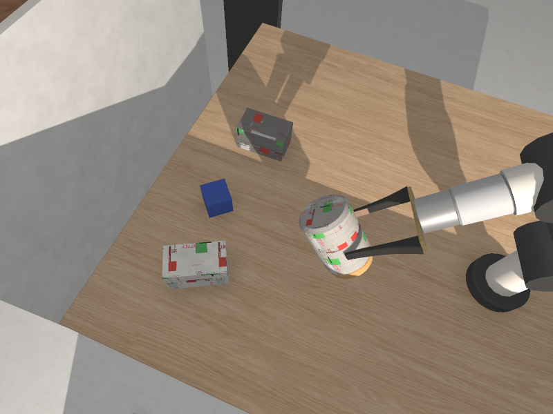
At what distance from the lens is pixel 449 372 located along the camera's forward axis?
703 mm

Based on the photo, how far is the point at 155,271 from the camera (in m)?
0.762

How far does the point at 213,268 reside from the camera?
694 mm

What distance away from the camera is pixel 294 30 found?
2.522 metres

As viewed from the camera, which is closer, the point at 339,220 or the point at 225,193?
the point at 339,220

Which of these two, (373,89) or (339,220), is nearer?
(339,220)

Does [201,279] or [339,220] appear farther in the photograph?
[201,279]

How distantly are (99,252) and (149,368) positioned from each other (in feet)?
2.016

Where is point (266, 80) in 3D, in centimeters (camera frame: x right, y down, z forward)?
(-2.8, -34.9, 103.0)

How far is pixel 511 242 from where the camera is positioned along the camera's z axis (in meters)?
0.838

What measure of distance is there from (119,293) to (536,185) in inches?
28.51

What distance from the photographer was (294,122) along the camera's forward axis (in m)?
0.966

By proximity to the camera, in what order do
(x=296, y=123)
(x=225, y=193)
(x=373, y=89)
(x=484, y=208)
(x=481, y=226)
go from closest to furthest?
(x=484, y=208)
(x=225, y=193)
(x=481, y=226)
(x=296, y=123)
(x=373, y=89)

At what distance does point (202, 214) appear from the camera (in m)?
0.828

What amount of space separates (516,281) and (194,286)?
1.984 ft

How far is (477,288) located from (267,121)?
57.0 cm

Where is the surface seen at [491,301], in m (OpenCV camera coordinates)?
(0.423, 0.187, 0.737)

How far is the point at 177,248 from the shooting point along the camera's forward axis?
70.9 centimetres

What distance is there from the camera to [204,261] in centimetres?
70.0

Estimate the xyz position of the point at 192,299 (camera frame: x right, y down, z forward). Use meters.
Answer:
(-0.166, 0.182, 0.741)

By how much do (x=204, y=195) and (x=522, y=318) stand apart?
0.698 m

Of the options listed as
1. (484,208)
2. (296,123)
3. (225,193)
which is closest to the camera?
(484,208)

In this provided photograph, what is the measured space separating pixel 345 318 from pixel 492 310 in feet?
0.982
